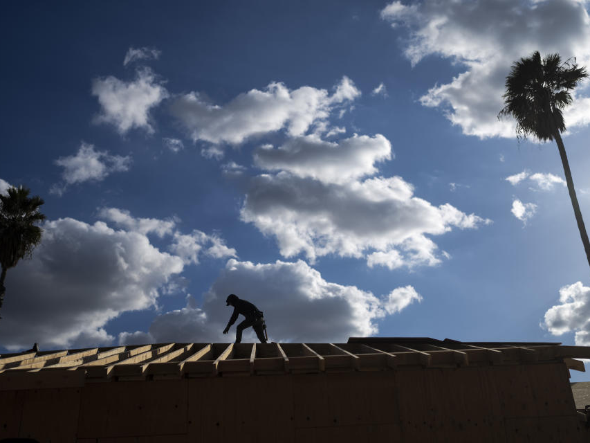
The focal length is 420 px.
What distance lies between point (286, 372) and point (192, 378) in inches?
65.6

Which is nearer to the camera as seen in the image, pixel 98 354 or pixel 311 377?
pixel 311 377

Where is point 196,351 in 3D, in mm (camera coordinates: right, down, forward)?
(-2512, 3304, 10796)

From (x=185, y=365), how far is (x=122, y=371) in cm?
102

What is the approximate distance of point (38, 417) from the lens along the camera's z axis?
23.3ft

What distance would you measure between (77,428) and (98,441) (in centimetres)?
42

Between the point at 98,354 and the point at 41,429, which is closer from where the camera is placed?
the point at 41,429

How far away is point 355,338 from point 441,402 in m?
3.56

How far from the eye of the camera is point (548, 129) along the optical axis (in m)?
24.5

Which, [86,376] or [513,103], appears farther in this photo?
[513,103]

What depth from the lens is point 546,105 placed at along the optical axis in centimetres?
2459

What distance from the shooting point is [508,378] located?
8.07 metres

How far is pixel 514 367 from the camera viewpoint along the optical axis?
26.6 ft

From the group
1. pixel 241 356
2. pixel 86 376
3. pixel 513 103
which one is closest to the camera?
pixel 86 376

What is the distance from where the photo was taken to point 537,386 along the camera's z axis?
8.05 metres

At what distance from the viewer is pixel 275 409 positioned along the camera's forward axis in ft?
24.7

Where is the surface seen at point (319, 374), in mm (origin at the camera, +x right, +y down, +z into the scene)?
(461, 2826, 7790)

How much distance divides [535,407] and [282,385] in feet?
15.8

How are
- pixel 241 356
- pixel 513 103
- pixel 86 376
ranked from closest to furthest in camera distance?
pixel 86 376
pixel 241 356
pixel 513 103

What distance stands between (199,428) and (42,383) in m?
2.63

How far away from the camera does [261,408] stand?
24.7 ft

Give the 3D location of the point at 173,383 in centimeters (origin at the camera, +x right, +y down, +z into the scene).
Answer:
(-216, 288, 754)

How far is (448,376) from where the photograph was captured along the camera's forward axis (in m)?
8.02
